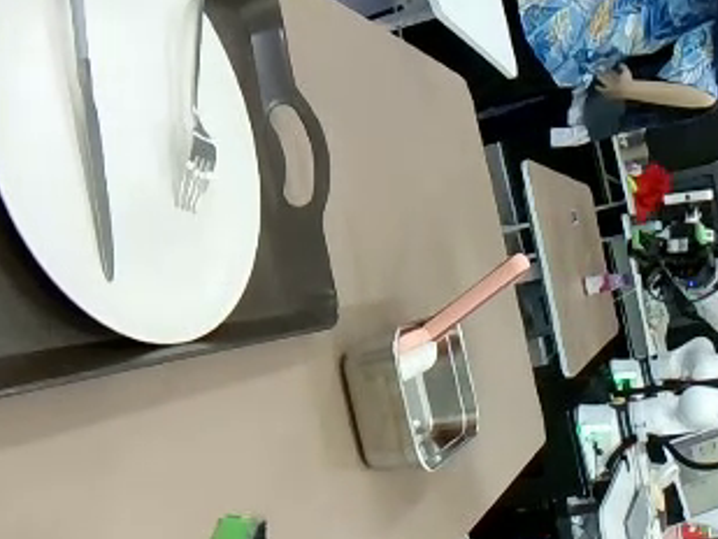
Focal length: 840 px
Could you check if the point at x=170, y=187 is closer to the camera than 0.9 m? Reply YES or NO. YES.
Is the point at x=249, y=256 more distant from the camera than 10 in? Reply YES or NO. YES.
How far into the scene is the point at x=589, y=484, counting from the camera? Approximately 212.8 cm.
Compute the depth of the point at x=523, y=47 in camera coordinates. 204.7 cm from the camera.
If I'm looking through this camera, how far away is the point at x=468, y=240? Roughly 112.0 cm from the viewpoint.
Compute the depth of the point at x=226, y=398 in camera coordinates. The depth is 54.5 cm.
